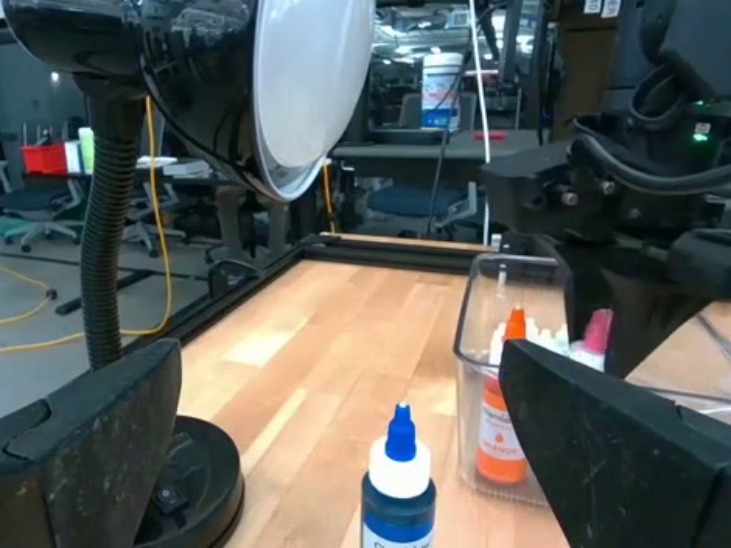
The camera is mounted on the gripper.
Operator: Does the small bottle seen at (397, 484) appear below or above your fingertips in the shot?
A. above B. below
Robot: B
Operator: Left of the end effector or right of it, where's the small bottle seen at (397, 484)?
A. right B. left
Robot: A
